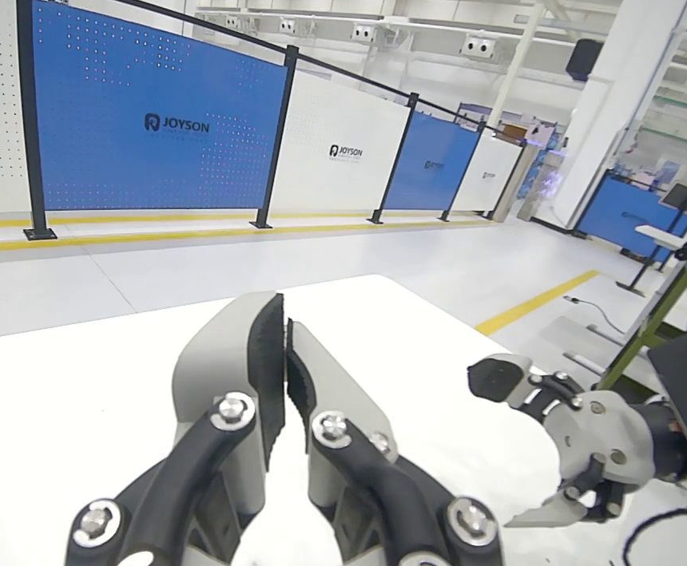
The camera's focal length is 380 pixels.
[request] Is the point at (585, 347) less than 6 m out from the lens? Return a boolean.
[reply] True
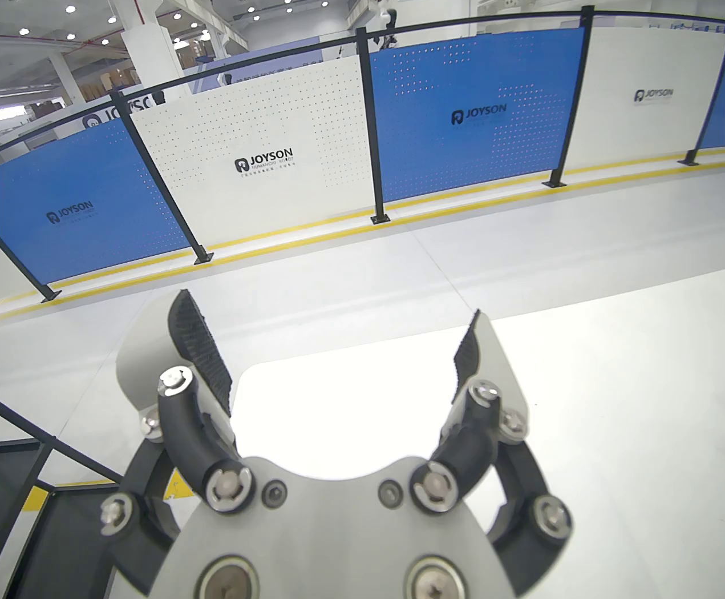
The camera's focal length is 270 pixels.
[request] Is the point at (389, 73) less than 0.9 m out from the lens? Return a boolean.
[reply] False
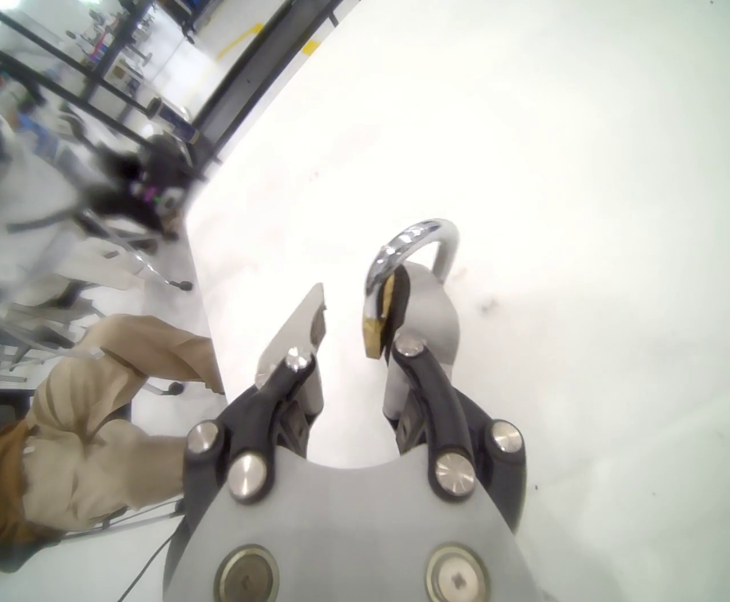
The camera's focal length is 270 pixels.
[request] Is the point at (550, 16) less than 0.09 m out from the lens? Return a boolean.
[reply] False
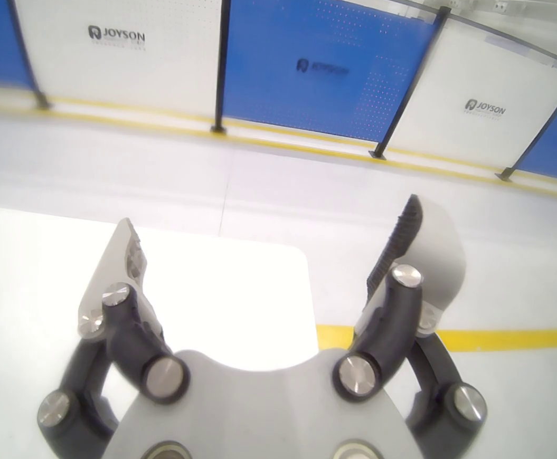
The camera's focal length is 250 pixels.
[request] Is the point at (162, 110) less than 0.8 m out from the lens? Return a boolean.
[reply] False
